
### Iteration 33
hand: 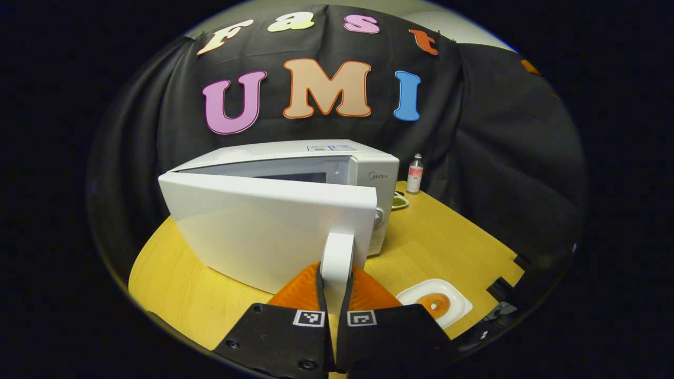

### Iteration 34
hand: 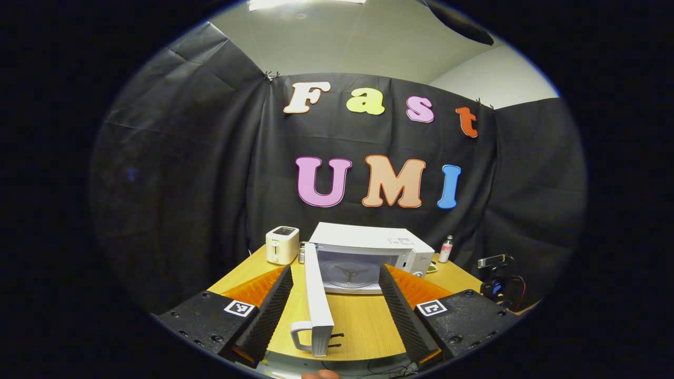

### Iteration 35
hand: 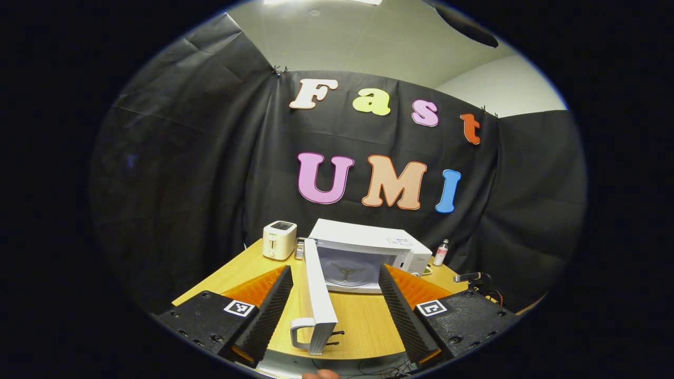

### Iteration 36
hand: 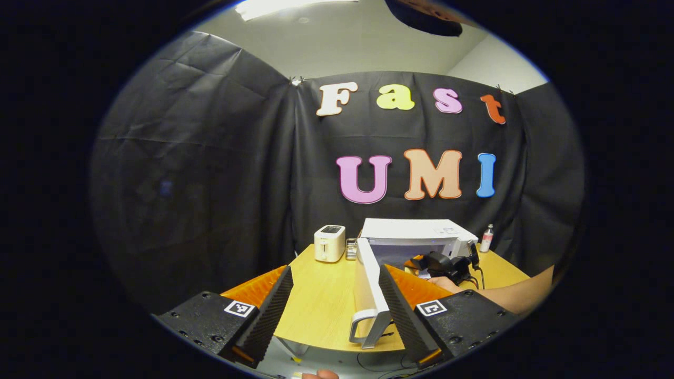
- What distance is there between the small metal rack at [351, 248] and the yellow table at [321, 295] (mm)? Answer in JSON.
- {"answer_mm": 335}
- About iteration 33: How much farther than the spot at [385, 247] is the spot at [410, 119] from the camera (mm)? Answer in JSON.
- {"answer_mm": 264}
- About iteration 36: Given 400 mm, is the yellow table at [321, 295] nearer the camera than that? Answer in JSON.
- {"answer": false}
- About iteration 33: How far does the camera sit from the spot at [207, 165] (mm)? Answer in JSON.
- {"answer_mm": 198}
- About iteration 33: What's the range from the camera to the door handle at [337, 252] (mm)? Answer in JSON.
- {"answer_mm": 120}
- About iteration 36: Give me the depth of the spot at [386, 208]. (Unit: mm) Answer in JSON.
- {"answer_mm": 886}
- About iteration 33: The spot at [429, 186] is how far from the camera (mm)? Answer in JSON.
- {"answer_mm": 875}
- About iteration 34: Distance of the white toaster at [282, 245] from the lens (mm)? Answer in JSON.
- {"answer_mm": 658}
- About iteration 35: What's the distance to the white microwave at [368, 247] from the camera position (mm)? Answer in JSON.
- {"answer_mm": 471}
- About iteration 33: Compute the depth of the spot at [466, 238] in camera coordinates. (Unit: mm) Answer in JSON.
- {"answer_mm": 377}
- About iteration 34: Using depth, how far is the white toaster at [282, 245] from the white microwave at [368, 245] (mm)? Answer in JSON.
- {"answer_mm": 378}
